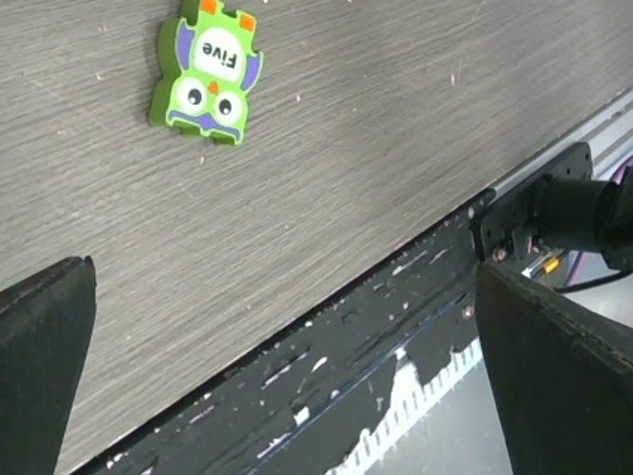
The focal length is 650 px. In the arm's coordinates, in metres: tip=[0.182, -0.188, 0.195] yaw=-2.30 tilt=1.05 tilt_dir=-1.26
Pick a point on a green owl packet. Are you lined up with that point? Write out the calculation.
Green owl packet: pixel (208, 57)
Spot straight below the gripper: (14, 221)
Error right in the image ≈ 0.088 m
Error up in the image ≈ 0.080 m
Image right, in the arm's axes = (cos(yaw), sin(yaw)) = (cos(-2.30), sin(-2.30)) = (-0.666, -0.746)
Image up, in the arm's axes = (-sin(yaw), cos(yaw)) = (0.746, -0.666)
Move = error right × image right + error up × image up = 0.088 × (-0.666, -0.746) + 0.080 × (0.746, -0.666) = (0.001, -0.119) m
Target = tip + move = (0.182, -0.188) + (0.001, -0.119) = (0.183, -0.307) m
Length of the move = √(0.001² + (-0.119)²) = 0.119 m
Lined up (within 0.02 m)? 0.119 ≥ 0.02, so no
